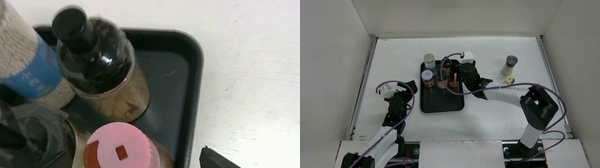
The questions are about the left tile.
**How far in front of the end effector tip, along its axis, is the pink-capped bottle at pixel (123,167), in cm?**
0.6 cm

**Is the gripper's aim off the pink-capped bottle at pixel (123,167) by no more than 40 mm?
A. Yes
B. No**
A.

